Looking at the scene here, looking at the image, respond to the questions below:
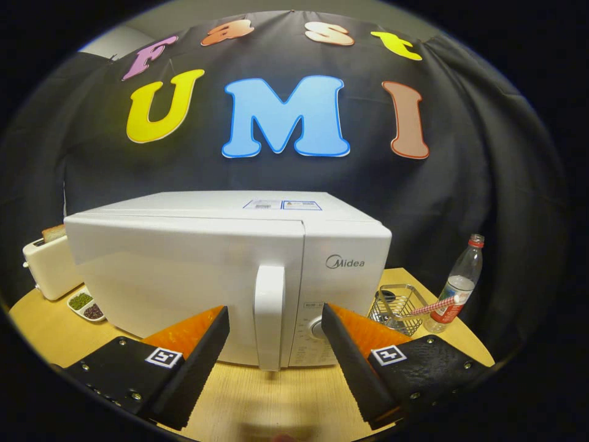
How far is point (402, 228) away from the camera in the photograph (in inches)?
20.69

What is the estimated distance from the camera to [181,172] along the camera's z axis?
1.664ft

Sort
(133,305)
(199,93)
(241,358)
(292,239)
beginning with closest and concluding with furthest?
(292,239) → (133,305) → (241,358) → (199,93)

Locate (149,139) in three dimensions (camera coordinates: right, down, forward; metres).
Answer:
(-0.456, -0.313, 0.470)

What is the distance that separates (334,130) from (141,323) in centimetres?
61.4

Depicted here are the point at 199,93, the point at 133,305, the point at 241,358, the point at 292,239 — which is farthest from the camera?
the point at 199,93

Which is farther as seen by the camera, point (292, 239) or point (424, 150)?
point (424, 150)

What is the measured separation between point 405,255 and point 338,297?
0.50 metres

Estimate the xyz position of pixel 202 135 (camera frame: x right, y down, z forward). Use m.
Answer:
(-0.259, -0.286, 0.488)

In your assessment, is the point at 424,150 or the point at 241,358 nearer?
the point at 241,358

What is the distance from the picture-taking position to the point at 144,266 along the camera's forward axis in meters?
0.14

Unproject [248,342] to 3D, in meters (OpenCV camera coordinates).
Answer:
(-0.046, 0.146, 0.170)

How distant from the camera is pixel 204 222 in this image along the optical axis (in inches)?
5.42

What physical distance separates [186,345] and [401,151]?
2.054 ft

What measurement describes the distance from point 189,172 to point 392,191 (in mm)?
578

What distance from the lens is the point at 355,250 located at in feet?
0.45

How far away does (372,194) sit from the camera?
0.52m

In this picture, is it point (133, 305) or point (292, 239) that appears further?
point (133, 305)

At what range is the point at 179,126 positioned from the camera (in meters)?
0.47

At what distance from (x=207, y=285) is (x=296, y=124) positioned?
0.50 meters

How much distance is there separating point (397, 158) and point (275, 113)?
36.7 cm

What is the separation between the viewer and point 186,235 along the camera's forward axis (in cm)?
13.1

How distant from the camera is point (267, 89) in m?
0.46
